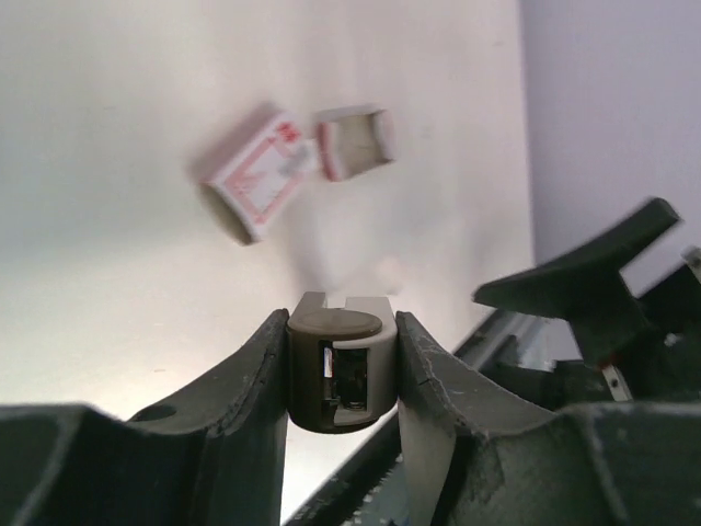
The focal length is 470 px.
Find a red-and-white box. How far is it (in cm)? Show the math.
Pixel: (259, 180)
Edges: (240, 146), (292, 197)
Size in pixels = √((292 - 240)² + (197 - 146)²) = 73 px
True size ≈ 3.7 cm
Depth = focal length · true size / size in pixels = 470 · 3.7 / 73 = 23.8 cm
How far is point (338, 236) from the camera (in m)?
0.314
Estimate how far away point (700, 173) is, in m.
0.638
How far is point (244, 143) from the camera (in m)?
0.245
